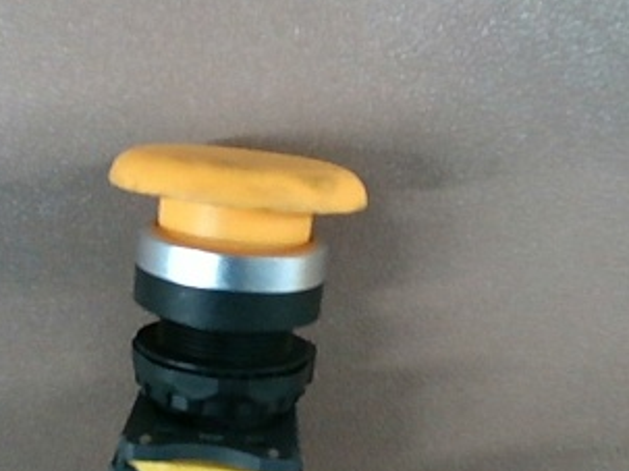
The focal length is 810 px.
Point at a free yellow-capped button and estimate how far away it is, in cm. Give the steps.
Location: (231, 198)
Opposite edges: (132, 191), (362, 208)
Size in pixels = sqrt((362 - 132)^2 + (208 - 191)^2) = 231 px
Real size ≈ 3.3 cm
Depth = focal length * real size / size in pixels = 810 * 3.3 / 231 = 11.6 cm
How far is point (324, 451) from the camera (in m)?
0.152
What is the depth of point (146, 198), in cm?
14.5
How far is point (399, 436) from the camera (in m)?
0.149
